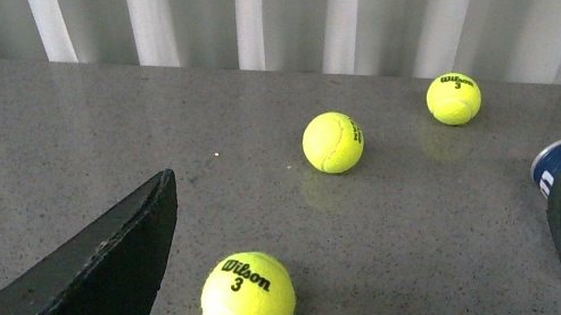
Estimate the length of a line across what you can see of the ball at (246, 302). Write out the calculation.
Physical size ≈ 6.9 cm
Opposite edges: (200, 308), (296, 296)
Apparent size = √((296 − 200)² + (308 − 296)²) = 97 px
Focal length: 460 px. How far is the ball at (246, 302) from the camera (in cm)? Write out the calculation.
Distance = focal length × physical size ÷ apparent size = 460 × 6.9 ÷ 97 = 32.7 cm
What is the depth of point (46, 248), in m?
0.40
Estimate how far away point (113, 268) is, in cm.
7.4
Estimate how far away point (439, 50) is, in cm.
68.9
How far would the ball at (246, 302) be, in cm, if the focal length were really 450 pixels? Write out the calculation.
Distance = focal length × physical size ÷ apparent size = 450 × 6.9 ÷ 97 = 32.0 cm
